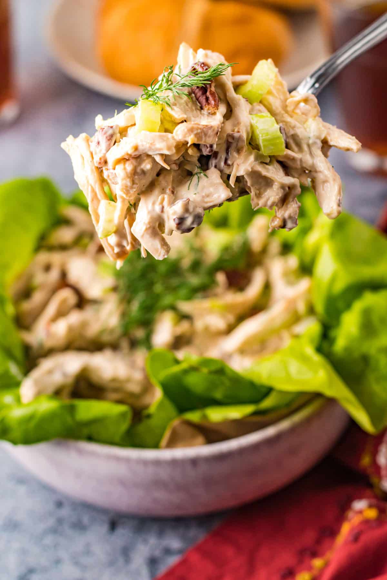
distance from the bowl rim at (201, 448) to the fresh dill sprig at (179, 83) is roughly 15.4 cm
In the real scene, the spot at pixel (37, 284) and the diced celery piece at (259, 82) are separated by 19.2 cm, point to point.
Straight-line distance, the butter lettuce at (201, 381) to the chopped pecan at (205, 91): 13.8 cm.
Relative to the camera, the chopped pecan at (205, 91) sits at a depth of 38.4 cm.
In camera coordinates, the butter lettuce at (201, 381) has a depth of 46.2 cm.
